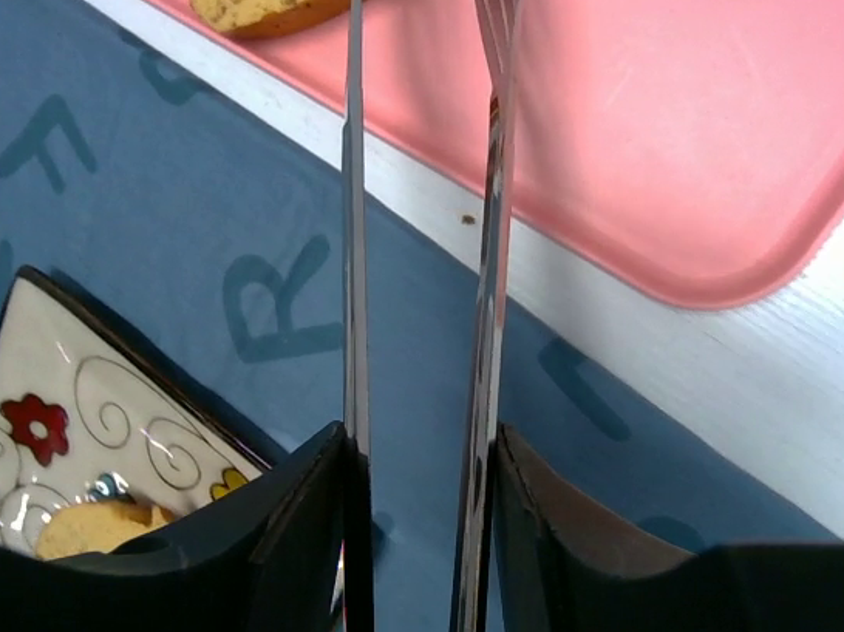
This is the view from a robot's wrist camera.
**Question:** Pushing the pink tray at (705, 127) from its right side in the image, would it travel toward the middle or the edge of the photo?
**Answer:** the middle

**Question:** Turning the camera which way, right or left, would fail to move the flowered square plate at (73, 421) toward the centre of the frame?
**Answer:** right

